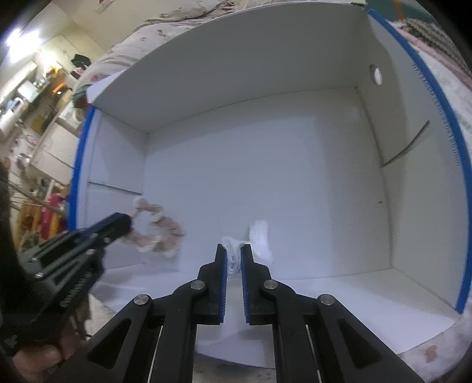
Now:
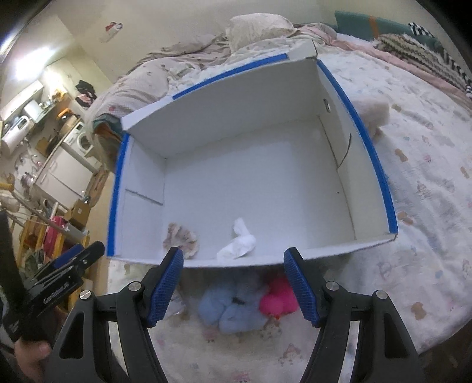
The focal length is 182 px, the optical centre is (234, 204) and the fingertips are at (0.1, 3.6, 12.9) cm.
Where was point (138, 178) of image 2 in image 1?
[106, 165]
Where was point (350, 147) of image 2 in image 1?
[420, 140]
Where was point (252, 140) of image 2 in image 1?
[262, 111]
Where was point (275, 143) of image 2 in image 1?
[295, 118]
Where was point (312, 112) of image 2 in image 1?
[351, 81]
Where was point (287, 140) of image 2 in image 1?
[312, 116]
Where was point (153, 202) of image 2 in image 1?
[127, 193]
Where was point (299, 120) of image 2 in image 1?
[331, 91]
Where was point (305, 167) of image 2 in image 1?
[338, 158]
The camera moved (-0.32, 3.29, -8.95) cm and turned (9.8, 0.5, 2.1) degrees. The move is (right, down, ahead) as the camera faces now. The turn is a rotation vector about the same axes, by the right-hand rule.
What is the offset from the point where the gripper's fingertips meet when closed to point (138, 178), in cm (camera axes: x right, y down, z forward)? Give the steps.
Match in image 1: (106, 165)
Lens distortion: too large to triangulate
Depth ≈ 28.9 cm
Right of the camera ≈ -17.1 cm
Down from the camera ≈ -4.5 cm
Offset = (right, down, depth) - fingertips = (-17.1, -4.5, 28.9) - (0.1, 3.6, 12.9) = (-17.2, -8.1, 16.0) cm
Between the fingers? no
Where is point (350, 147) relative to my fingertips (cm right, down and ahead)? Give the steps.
Match in image 1: (420, 140)
Lens distortion: too large to triangulate
Depth ≈ 17.0 cm
Right of the camera ≈ 13.3 cm
Down from the camera ≈ -6.5 cm
Offset = (right, down, depth) - fingertips = (13.3, -6.5, 17.0) - (0.1, 3.6, 12.9) = (13.2, -10.1, 4.1) cm
Between the fingers? no
